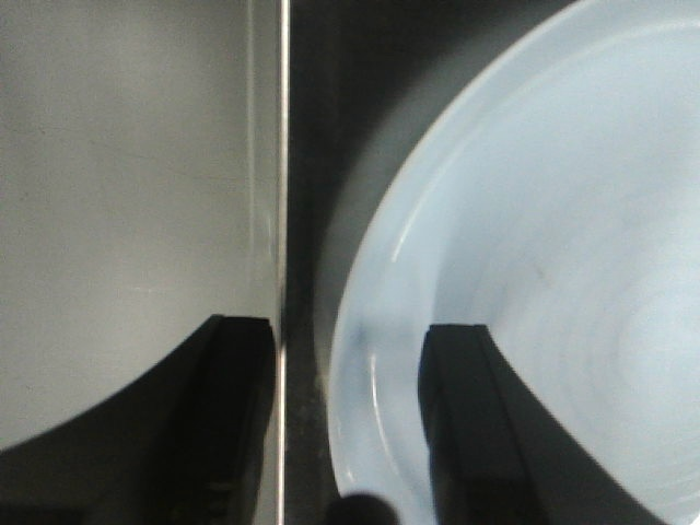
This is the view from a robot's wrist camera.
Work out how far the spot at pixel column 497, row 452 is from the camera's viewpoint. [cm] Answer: 7.7 cm
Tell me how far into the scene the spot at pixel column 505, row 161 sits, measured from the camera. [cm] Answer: 12.1 cm
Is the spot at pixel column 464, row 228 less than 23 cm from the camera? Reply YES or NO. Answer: YES
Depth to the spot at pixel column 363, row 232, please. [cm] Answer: 12.3 cm
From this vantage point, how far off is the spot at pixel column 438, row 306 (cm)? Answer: 12.9 cm
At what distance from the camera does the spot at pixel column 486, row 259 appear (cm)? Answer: 12.7 cm
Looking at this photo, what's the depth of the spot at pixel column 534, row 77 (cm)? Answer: 11.6 cm
